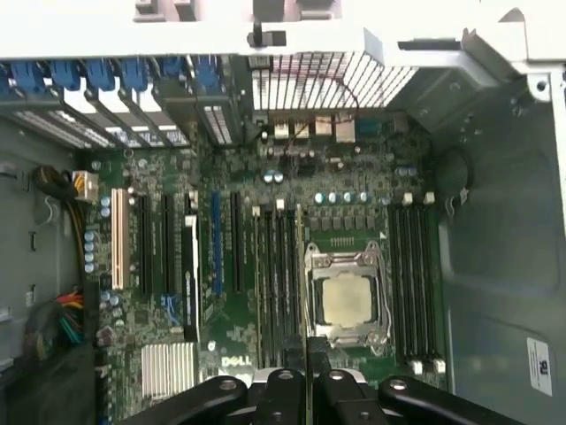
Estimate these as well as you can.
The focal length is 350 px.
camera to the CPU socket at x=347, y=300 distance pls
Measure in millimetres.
Roughly 310 millimetres
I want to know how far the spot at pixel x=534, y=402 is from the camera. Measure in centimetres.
Roughly 21.4 centimetres
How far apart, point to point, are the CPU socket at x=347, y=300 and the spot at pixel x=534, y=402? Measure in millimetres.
Roughly 143 millimetres
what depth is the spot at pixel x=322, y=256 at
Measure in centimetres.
Roughly 31.6 centimetres
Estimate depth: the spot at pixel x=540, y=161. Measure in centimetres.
Roughly 20.5 centimetres
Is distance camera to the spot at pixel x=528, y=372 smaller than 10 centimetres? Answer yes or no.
No
